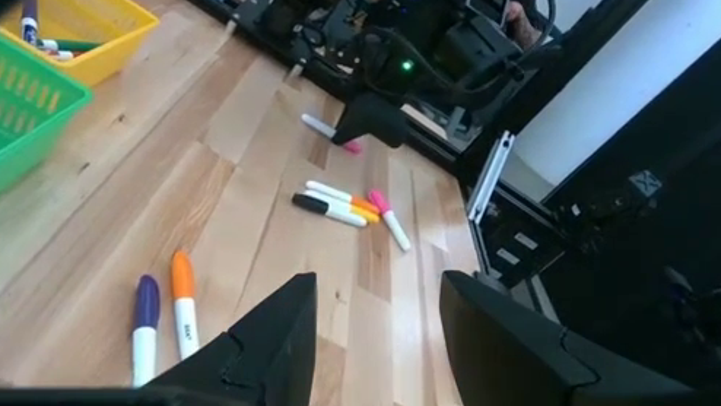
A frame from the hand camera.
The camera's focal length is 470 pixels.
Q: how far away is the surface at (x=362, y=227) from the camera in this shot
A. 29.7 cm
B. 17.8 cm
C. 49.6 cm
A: C
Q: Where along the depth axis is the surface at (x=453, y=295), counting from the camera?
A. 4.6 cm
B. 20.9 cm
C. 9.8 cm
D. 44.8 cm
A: C
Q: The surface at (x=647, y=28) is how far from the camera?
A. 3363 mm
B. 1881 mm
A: A
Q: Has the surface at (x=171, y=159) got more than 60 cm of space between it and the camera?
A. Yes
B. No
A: B
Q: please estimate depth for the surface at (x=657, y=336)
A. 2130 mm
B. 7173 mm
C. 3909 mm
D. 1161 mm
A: A
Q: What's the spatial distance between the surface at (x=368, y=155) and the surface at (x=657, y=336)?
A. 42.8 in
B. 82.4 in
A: B
